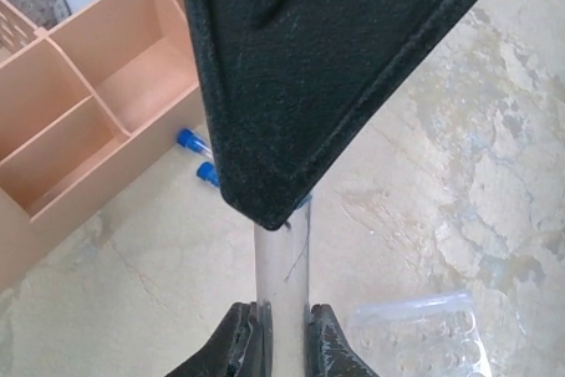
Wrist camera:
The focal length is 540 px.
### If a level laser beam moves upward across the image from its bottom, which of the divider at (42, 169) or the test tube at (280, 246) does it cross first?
the test tube

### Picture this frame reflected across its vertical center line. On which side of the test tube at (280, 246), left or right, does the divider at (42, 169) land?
right

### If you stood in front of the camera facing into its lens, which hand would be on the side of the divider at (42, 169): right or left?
right

